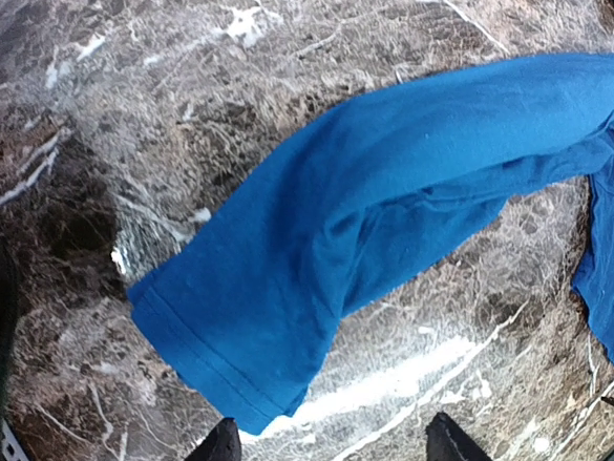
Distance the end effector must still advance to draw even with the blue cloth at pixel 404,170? Around 8.9cm forward.
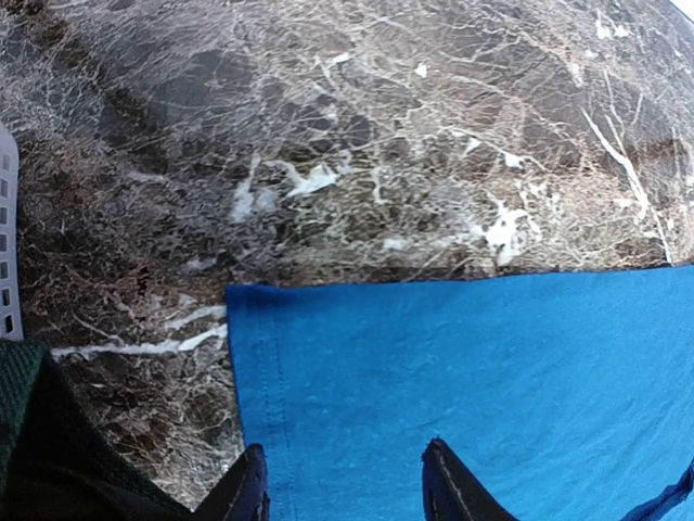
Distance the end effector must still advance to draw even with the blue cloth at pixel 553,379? Around 6.8cm forward.
